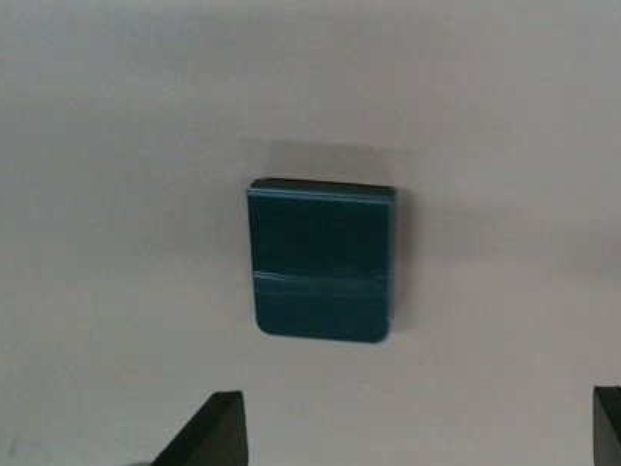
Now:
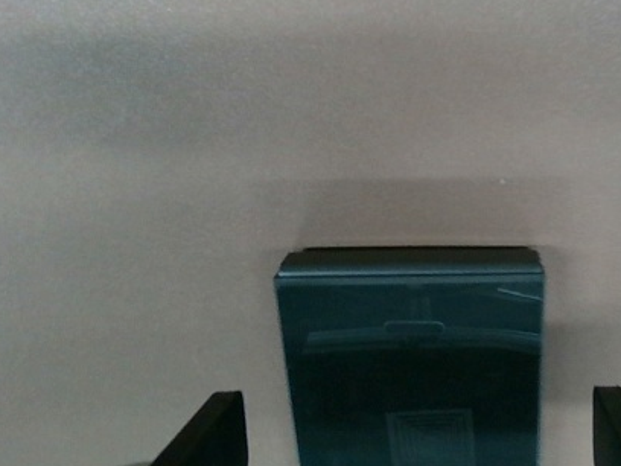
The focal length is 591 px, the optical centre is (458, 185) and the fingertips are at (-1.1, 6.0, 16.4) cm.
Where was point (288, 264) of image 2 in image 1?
[255, 183]
